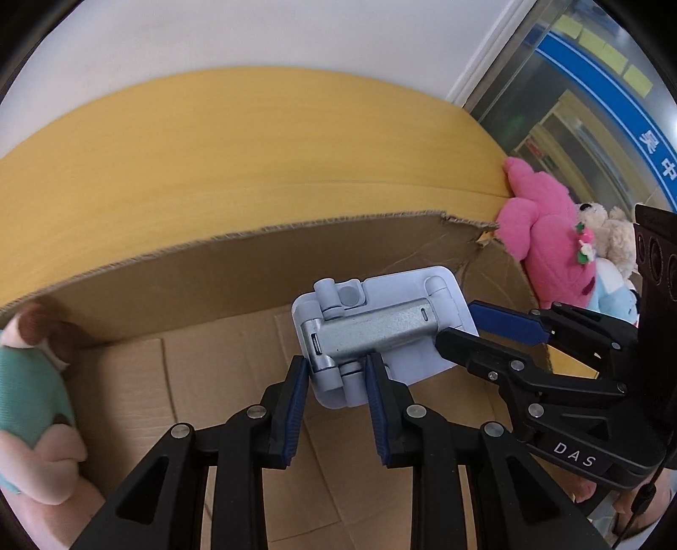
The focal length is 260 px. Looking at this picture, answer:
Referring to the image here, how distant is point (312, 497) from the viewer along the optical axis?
0.140m

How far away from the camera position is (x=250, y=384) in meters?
0.162

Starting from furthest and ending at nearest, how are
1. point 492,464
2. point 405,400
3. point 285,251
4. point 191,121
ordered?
1. point 191,121
2. point 285,251
3. point 405,400
4. point 492,464

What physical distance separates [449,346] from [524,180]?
1.347 feet

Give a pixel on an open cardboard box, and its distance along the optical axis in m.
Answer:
(237,351), 0.167 m

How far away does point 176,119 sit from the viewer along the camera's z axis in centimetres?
24.6

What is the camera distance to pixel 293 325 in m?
0.186

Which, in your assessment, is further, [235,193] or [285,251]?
[235,193]

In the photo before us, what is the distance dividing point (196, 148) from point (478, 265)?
32.9cm

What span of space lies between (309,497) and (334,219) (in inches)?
7.24

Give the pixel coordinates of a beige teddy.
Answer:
(614, 237)

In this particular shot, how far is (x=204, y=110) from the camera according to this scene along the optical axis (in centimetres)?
26.4

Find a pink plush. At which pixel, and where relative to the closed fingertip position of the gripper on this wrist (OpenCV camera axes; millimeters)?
(546, 246), offset (271, -96, 125)

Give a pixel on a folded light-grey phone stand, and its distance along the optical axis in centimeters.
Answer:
(377,326), 13.1 centimeters

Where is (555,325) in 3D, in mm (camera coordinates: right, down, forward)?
(134, 20, 119)

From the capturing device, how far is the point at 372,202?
0.268 metres

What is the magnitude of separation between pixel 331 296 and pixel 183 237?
15.0 cm

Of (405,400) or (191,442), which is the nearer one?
(191,442)

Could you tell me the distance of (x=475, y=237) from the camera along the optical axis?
0.197 meters

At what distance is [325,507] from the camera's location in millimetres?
139

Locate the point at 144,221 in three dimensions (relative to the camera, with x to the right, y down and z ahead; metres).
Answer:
(-0.179, -0.066, 0.186)
